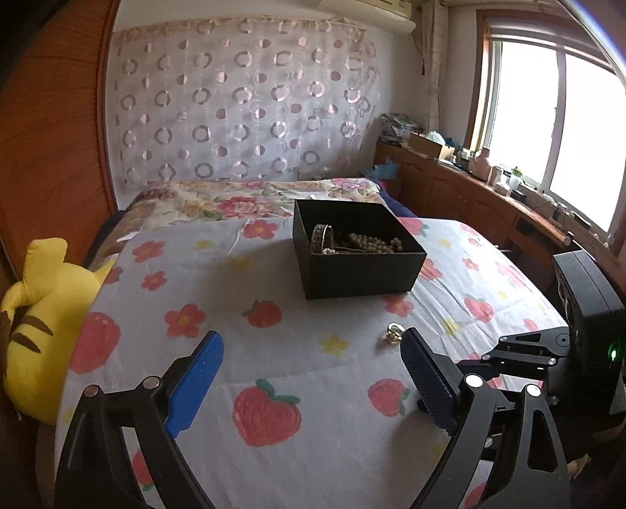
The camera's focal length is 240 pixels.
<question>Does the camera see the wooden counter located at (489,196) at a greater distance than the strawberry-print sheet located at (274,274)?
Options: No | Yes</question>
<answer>Yes</answer>
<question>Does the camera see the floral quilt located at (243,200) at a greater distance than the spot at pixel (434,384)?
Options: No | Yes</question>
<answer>Yes</answer>
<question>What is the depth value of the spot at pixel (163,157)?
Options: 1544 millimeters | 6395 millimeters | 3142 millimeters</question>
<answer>1544 millimeters</answer>
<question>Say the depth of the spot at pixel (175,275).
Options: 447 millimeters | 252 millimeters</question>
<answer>252 millimeters</answer>
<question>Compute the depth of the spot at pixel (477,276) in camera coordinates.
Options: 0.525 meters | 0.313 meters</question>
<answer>0.313 meters</answer>
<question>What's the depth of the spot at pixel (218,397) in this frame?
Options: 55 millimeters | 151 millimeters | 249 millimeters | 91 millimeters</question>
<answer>151 millimeters</answer>
